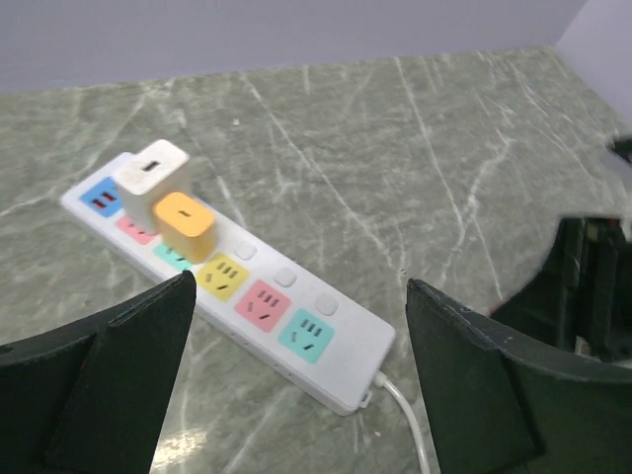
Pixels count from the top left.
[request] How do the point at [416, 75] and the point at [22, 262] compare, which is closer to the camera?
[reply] the point at [22, 262]
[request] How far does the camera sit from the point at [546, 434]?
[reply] around 61 mm
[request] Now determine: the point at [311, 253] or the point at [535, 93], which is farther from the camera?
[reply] the point at [535, 93]
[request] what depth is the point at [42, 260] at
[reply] around 326 mm
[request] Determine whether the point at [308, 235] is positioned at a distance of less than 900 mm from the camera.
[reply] yes
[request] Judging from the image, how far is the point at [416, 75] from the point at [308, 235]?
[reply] around 337 mm
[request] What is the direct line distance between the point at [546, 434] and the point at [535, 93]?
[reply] around 677 mm
